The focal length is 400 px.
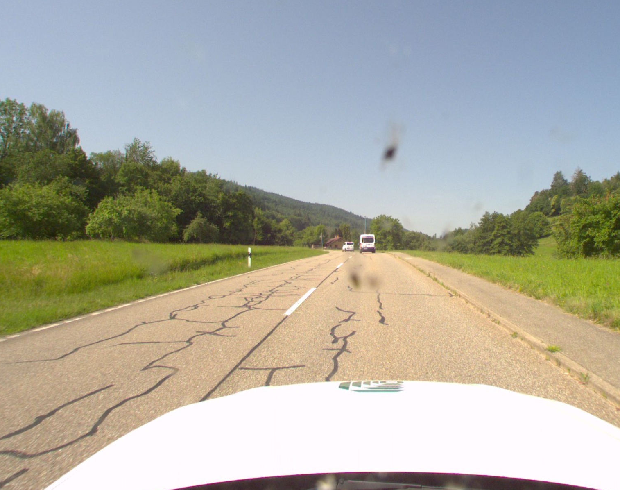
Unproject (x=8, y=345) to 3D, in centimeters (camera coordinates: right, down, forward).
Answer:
(-415, 138, 634)

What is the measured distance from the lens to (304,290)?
1117 centimetres

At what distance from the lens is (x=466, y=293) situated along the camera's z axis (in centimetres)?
907

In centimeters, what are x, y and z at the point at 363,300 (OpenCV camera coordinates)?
(131, 128, 917)

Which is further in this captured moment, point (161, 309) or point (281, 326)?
point (161, 309)

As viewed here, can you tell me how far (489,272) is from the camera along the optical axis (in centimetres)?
1196

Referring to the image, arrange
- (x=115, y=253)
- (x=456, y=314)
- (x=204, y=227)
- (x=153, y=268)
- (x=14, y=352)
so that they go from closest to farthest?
(x=14, y=352)
(x=456, y=314)
(x=153, y=268)
(x=115, y=253)
(x=204, y=227)

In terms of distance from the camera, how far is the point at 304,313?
7.84 meters

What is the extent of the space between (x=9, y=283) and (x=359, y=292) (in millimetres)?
8476

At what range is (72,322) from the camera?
25.8 feet

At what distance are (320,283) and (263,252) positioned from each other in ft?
56.7

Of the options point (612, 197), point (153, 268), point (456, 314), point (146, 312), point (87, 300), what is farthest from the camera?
point (612, 197)

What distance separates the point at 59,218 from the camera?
3705 cm

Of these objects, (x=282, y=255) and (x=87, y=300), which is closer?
(x=87, y=300)

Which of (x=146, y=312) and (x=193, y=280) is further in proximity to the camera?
(x=193, y=280)

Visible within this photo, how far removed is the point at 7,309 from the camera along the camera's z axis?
8336mm

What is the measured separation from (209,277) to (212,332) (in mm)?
8502

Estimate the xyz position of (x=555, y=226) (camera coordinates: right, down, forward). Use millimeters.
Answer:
(22801, -1678, 33680)

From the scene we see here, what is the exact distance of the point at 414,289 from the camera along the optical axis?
35.3ft

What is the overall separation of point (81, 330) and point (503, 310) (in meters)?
7.22

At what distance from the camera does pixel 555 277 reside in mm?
9174

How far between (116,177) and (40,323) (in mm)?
81211

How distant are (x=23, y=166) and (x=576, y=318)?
8199 centimetres
